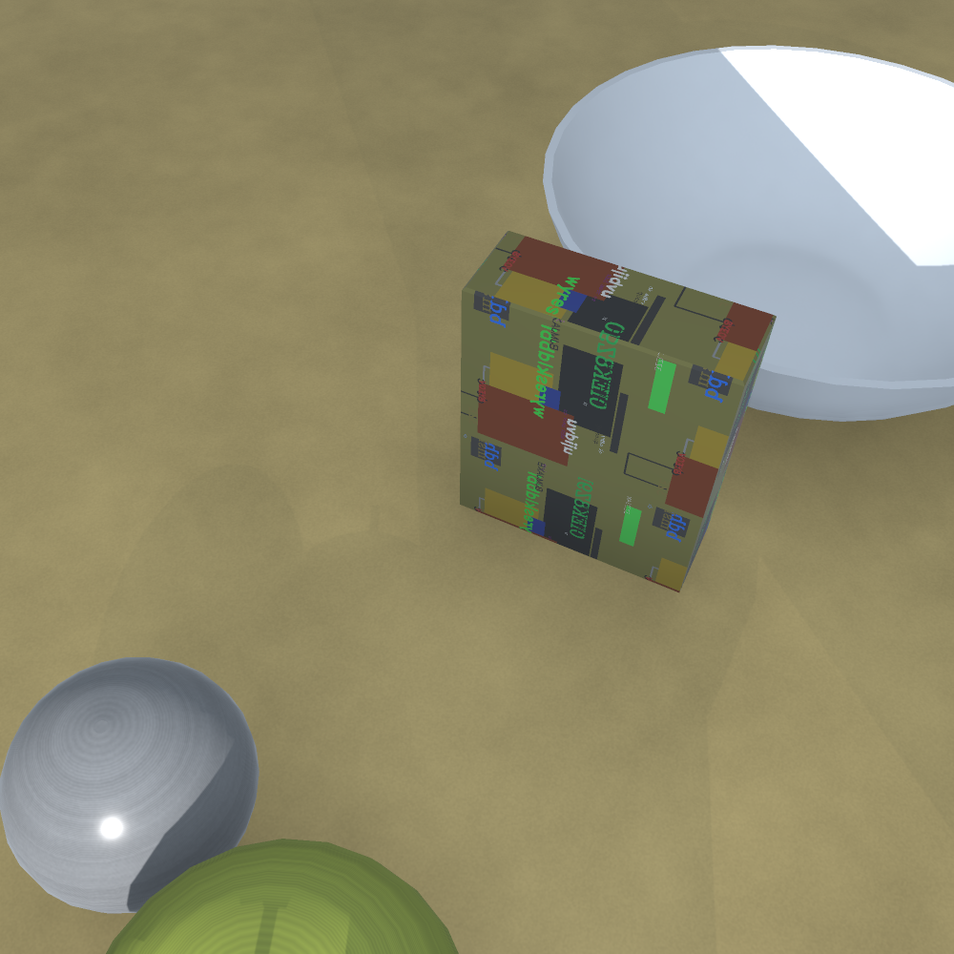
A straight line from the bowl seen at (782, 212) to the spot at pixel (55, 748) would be 13.1 inches long.
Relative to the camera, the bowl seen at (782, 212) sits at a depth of 16.2 inches.
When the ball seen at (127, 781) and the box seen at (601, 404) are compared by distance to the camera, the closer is the ball.
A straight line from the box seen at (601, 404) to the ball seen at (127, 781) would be 5.6 inches long.
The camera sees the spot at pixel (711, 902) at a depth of 9.8 inches.
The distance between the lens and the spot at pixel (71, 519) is 12.6 inches.
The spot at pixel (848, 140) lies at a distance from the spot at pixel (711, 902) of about 11.7 inches.
